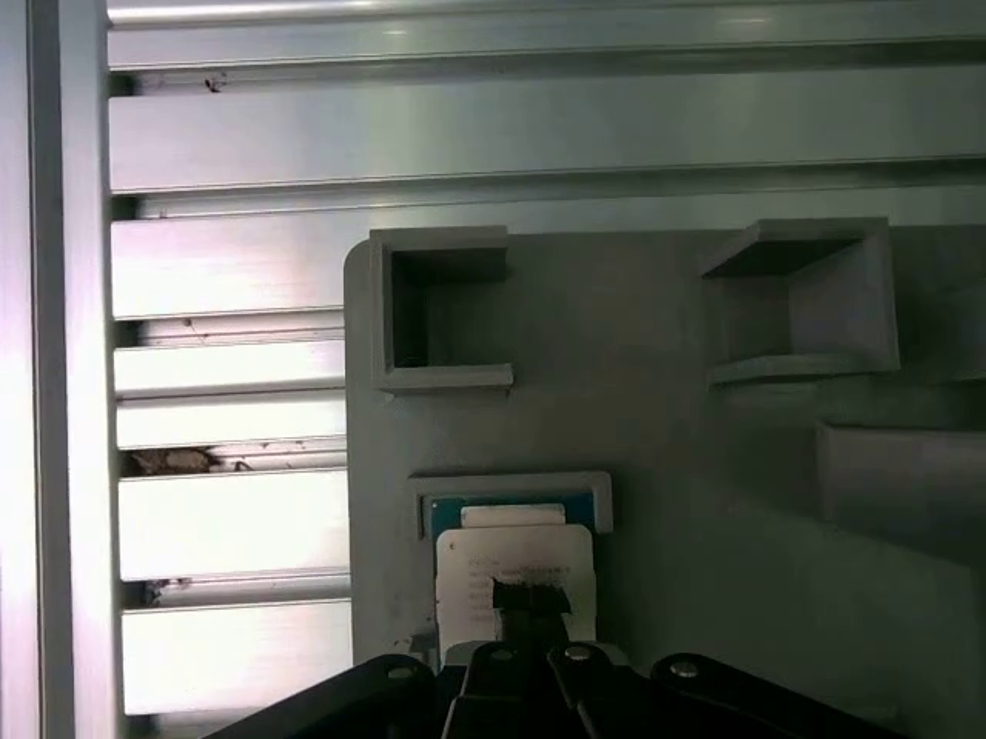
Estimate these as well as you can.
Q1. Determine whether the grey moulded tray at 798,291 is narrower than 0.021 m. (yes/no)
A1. No

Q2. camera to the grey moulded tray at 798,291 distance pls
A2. 0.178 m

